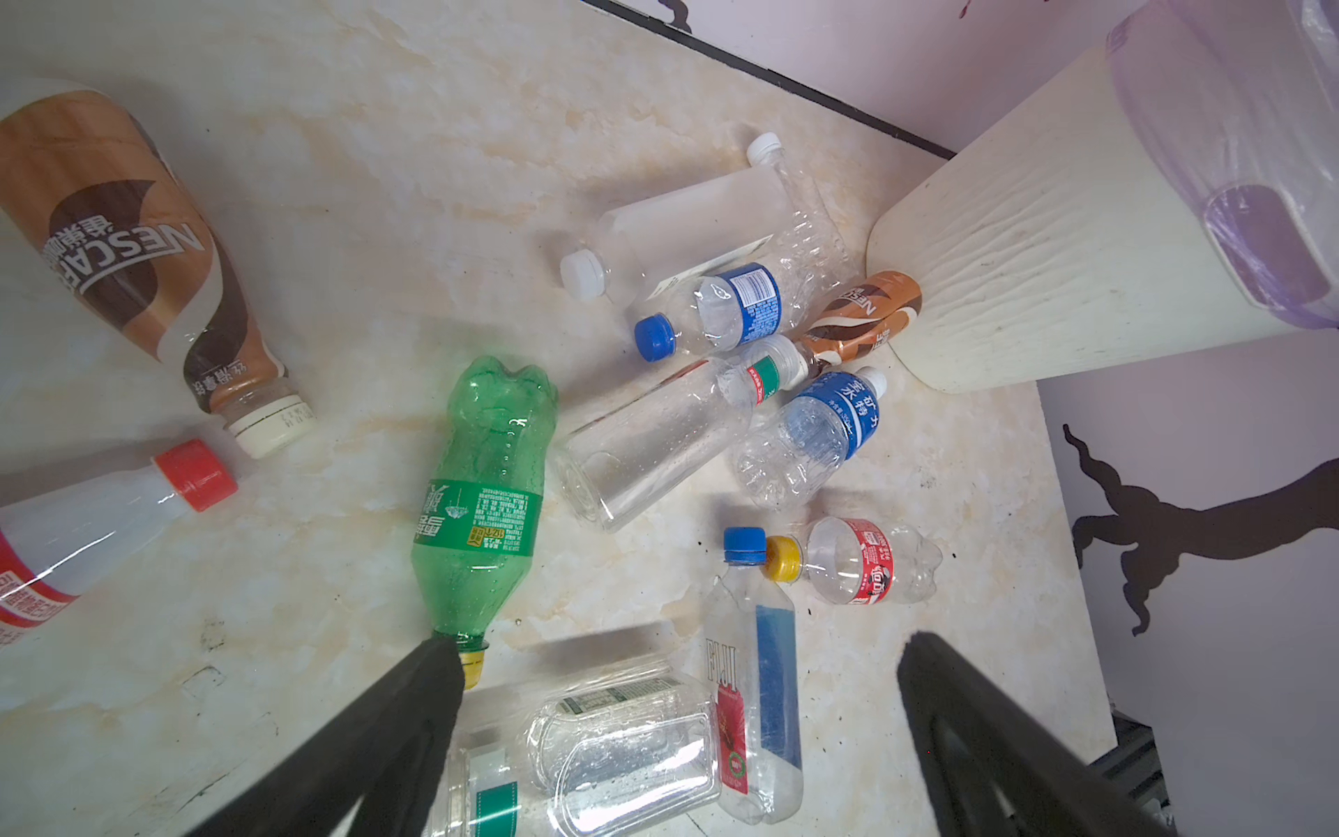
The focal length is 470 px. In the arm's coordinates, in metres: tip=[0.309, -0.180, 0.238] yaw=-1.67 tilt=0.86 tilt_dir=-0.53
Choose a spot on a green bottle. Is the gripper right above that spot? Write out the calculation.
Green bottle: at (485, 499)
Going straight down, the gripper lands at: (511, 589)
Gap right in the image: about -0.026 m
Gap up in the image: about 0.045 m
Image right, in the arm's axes = (cos(yaw), sin(yaw)) = (cos(-1.67), sin(-1.67)) = (-0.099, -0.995)
Image up, in the arm's axes = (-sin(yaw), cos(yaw)) = (0.995, -0.099)
Move = gap right * image right + gap up * image up = -0.026 * (-0.099, -0.995) + 0.045 * (0.995, -0.099) = (0.047, 0.021) m
Target = tip + move = (0.309, -0.180) + (0.047, 0.021) = (0.356, -0.159) m
Distance to move = sqrt(0.047^2 + 0.021^2) = 0.051 m
Lined up (within 0.02 m)? 0.051 >= 0.02, so no
